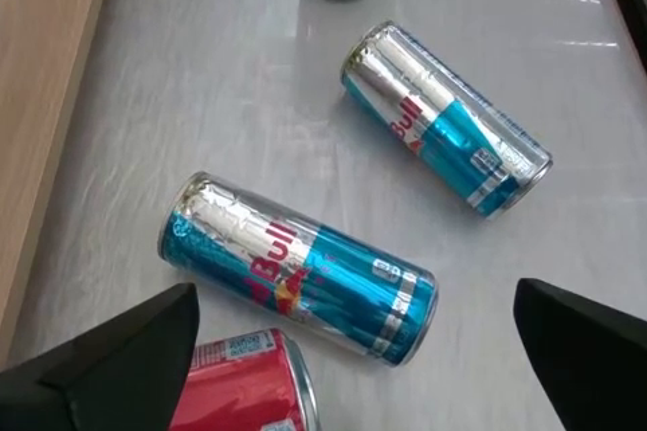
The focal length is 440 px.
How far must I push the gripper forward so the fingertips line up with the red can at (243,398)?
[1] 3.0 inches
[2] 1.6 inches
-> 2
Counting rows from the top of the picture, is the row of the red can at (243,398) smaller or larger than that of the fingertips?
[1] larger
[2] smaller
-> 1
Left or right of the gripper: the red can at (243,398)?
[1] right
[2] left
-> 2
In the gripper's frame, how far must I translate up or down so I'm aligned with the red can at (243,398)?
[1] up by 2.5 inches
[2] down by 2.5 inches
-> 2
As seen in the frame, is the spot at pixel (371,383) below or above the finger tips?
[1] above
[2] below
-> 2
